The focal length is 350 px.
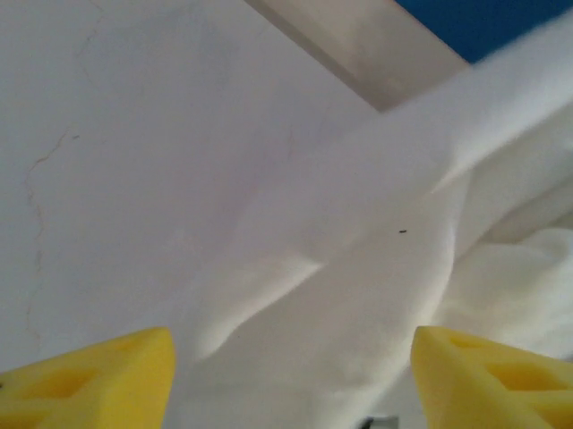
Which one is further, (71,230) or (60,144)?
(60,144)

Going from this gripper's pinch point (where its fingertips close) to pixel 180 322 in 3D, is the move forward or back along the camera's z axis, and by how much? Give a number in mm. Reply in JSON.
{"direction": "forward", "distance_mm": 207}

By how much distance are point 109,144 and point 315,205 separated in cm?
23.9

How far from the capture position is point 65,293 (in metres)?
0.276

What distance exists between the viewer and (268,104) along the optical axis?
19.36 inches

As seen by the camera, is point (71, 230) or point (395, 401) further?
point (395, 401)

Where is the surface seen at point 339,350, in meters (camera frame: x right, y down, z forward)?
(0.053, 0.138, 0.353)

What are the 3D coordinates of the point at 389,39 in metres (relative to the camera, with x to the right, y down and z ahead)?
(0.171, -0.293, 0.586)

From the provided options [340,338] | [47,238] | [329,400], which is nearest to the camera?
[47,238]

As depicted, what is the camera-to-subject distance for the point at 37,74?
36.1 cm

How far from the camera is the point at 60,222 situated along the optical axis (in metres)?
0.301

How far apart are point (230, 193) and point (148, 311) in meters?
0.152

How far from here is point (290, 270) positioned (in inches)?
14.72

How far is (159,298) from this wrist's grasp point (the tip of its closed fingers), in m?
0.242

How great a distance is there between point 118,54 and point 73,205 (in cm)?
21.6

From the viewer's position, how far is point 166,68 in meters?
0.443

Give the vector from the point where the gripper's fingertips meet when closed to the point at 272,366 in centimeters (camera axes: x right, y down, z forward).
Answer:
(-1.4, 10.3, 22.2)

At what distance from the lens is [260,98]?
0.491 meters

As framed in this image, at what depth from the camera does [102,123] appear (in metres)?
0.365

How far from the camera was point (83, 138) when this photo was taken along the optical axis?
349 millimetres

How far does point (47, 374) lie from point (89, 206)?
0.934 feet

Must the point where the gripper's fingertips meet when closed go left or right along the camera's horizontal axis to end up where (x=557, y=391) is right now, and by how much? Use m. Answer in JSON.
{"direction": "right", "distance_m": 0.045}

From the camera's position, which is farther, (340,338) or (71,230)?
(340,338)

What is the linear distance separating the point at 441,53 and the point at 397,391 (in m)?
0.502

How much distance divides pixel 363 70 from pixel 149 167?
44.7 centimetres

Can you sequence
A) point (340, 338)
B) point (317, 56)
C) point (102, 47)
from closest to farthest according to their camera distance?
1. point (340, 338)
2. point (102, 47)
3. point (317, 56)

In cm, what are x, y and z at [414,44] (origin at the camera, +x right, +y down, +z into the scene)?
(20.8, -27.8, 57.2)
